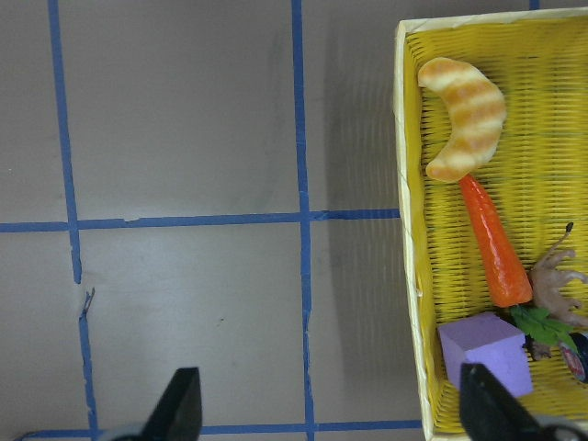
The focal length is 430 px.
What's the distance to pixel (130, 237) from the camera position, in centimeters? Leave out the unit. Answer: 45.0
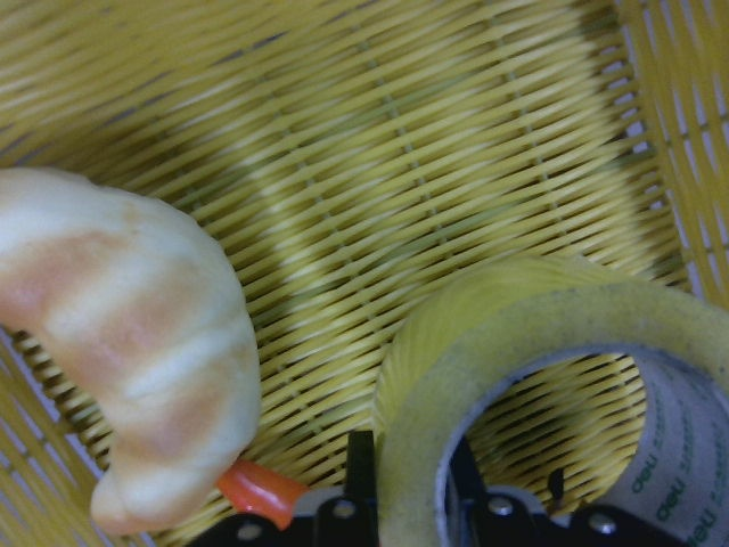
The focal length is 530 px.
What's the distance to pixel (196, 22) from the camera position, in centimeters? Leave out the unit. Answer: 13.3
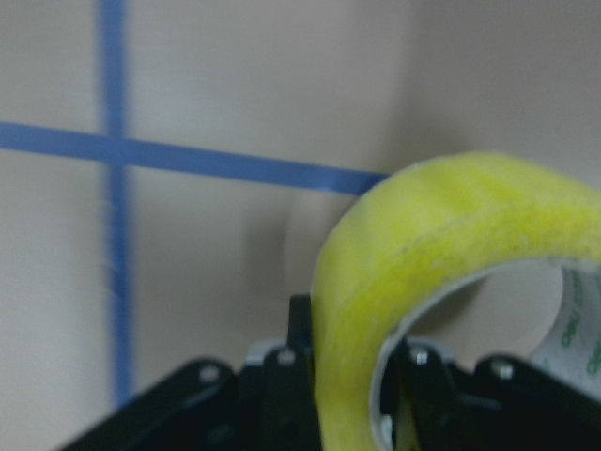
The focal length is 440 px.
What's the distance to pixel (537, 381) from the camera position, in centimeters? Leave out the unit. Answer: 10.3
